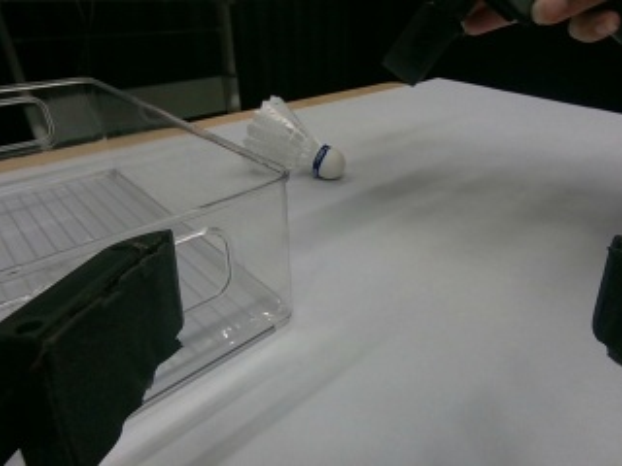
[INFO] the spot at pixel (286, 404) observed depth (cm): 17
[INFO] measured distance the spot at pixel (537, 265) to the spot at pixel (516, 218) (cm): 6
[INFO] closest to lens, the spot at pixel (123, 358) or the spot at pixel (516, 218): spot at pixel (123, 358)
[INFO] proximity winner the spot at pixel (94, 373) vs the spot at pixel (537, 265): spot at pixel (94, 373)
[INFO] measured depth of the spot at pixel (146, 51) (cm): 151
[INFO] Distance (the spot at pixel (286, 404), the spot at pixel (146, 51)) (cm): 161
